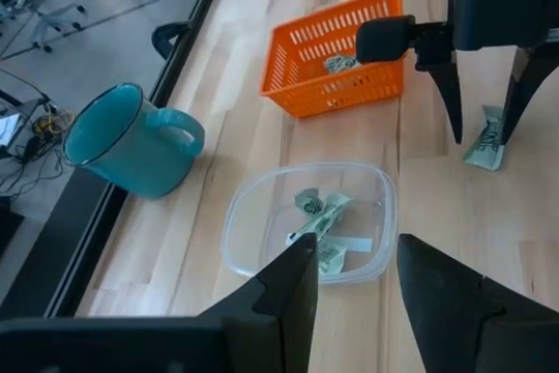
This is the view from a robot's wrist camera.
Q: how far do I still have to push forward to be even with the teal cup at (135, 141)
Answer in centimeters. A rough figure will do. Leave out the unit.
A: 25
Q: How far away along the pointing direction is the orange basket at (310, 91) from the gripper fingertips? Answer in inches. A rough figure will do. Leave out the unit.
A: 10
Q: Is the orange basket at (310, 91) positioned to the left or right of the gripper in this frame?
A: left
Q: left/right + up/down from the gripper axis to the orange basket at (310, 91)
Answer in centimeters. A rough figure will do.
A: 3 left, then 3 up
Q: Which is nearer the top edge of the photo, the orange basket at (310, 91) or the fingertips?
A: the orange basket at (310, 91)
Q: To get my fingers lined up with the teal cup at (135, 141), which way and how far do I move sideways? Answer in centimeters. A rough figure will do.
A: 21 left
